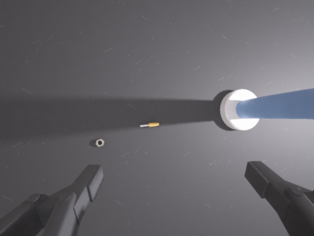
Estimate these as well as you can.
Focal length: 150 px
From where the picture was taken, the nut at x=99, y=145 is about 28.4 cm away.
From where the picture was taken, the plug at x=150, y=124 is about 30.1 cm away.
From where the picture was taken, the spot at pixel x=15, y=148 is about 26.5 cm away.
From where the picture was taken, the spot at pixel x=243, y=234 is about 33.7 cm away.
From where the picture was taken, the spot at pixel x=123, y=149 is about 29.8 cm away.
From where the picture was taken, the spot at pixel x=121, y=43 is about 30.5 cm away.
